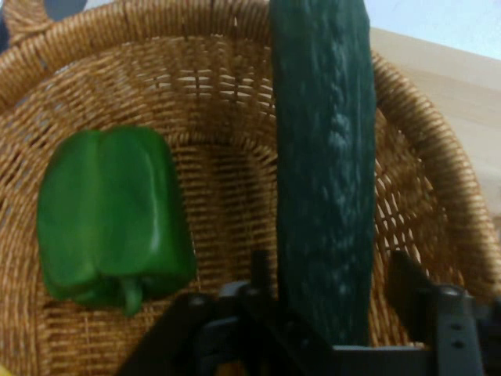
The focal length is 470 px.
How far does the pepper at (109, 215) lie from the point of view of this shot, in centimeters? The camera sees the pepper at (109, 215) at a depth of 21.1 cm.
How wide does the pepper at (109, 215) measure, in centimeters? Width-wise, the pepper at (109, 215) comes in at 6.7 cm.
